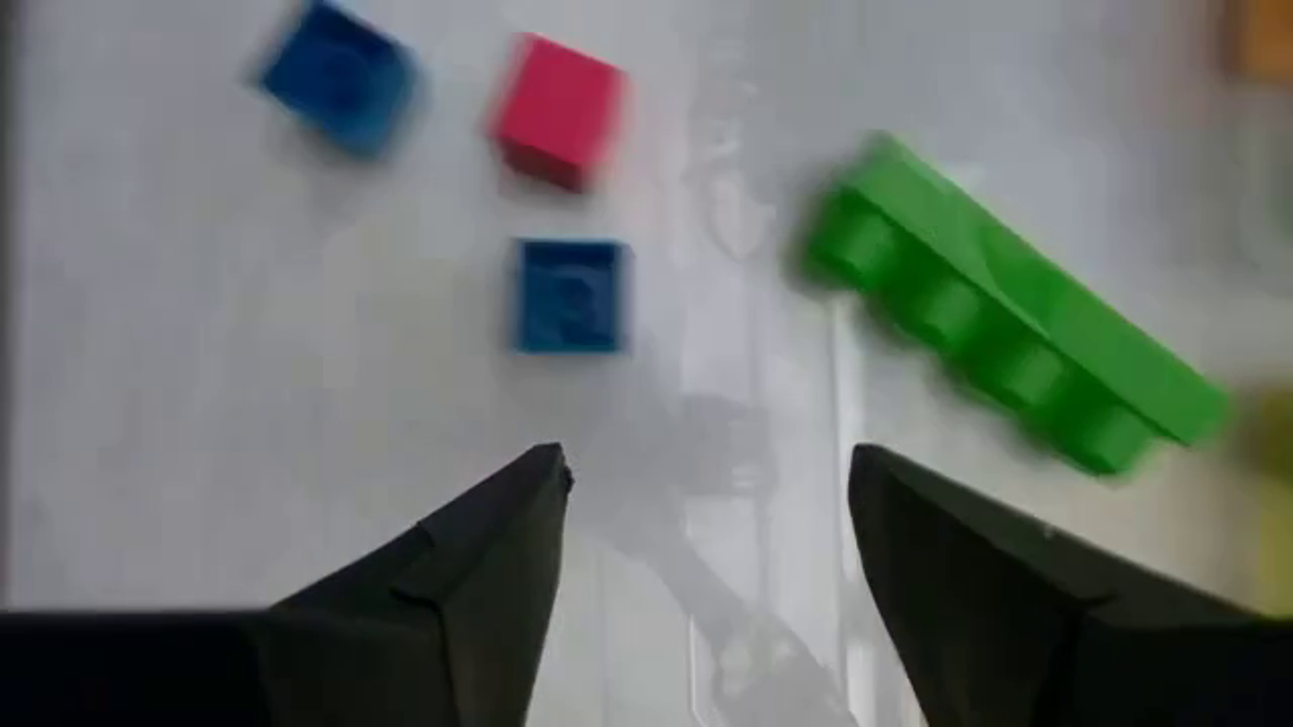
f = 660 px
If something were placed exactly halfway between the blue block @ (x=338, y=73) and the red cube @ (x=558, y=110), would it appear to the left of the blue block @ (x=338, y=73)?
Answer:
No.
If I tell someone standing where the camera is to look right of the blue block @ (x=338, y=73) to find the green block @ (x=910, y=243), is that correct advice?
Answer:
Yes.
Which direction of camera yaw, right or left, would take the green block @ (x=910, y=243) farther from the middle of the image?
Answer:
Left.
If the photo is trimmed a little at a time from the bottom, which of the green block @ (x=910, y=243) or the blue block @ (x=338, y=73) gets cut off first?
Answer:
The green block.
